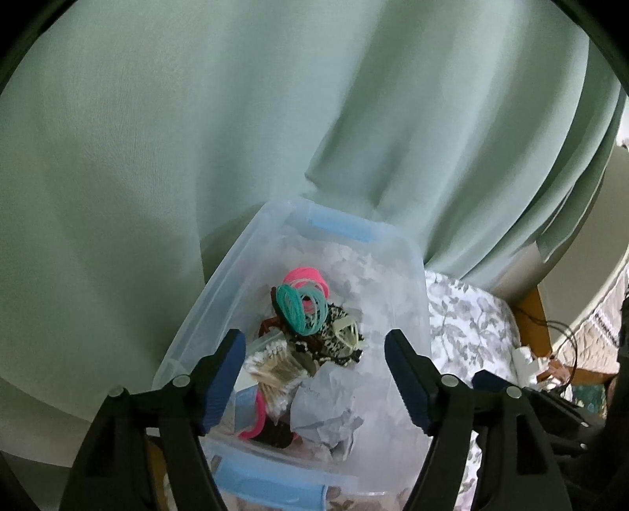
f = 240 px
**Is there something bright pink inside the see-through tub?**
Yes, there are bright pink items inside the tub.

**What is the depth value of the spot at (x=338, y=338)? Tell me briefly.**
Roughly 31.2 centimeters from the viewpoint.

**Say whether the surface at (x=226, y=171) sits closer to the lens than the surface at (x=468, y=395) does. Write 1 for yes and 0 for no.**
0

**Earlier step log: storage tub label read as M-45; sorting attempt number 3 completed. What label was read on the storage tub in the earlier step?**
M-45

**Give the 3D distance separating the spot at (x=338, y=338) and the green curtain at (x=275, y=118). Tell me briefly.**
Approximately 30.8 centimeters.

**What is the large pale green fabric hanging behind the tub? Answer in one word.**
Curtain

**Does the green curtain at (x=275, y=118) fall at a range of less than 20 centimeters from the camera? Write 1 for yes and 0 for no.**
0

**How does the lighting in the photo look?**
Soft and fairly even

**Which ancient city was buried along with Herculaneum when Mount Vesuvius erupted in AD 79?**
Pompeii was buried along with Herculaneum in that eruption.

